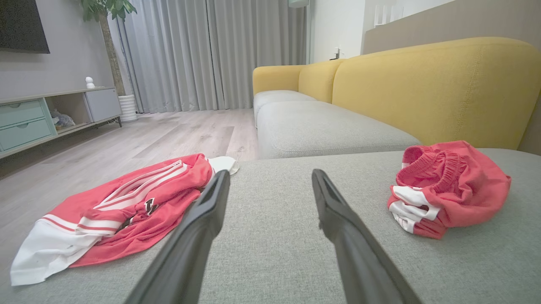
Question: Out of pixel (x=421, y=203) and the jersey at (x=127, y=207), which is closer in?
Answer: Pixel (x=421, y=203)

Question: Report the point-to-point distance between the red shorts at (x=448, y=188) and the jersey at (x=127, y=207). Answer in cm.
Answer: 42.9cm

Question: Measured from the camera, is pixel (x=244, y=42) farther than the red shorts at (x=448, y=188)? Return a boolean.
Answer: True

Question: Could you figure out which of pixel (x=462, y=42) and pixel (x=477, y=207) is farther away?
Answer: Pixel (x=462, y=42)

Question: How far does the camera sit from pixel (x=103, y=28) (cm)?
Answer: 249.7cm

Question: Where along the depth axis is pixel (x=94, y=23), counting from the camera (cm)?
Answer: 256.6cm

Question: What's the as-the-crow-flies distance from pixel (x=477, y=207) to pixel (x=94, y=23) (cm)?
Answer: 393.3cm

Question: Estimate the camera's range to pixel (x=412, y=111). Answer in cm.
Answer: 82.3cm

